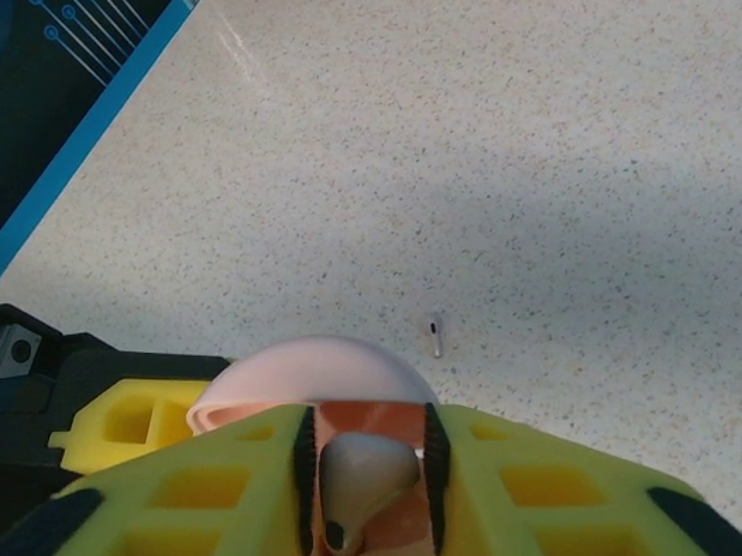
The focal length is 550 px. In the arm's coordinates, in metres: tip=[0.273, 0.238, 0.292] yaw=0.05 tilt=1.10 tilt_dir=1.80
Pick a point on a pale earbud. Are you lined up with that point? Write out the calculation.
Pale earbud: at (366, 476)
Spot straight below the gripper: (370, 432)
Error right in the picture ≈ 0.001 m
Error up in the picture ≈ -0.007 m
Picture right, in the arm's axes = (cos(yaw), sin(yaw)) = (cos(0.05), sin(0.05)) = (0.999, 0.050)
Picture up, in the arm's axes = (-sin(yaw), cos(yaw)) = (-0.050, 0.999)
Move = error right * picture right + error up * picture up = 0.001 * (0.999, 0.050) + (-0.007) * (-0.050, 0.999) = (0.001, -0.007) m
Goal = tip + move = (0.273, 0.238) + (0.001, -0.007) = (0.274, 0.231) m
Length of the move = sqrt(0.001^2 + (-0.007)^2) = 0.007 m
Lined up (within 0.02 m)? 0.007 < 0.02, so yes
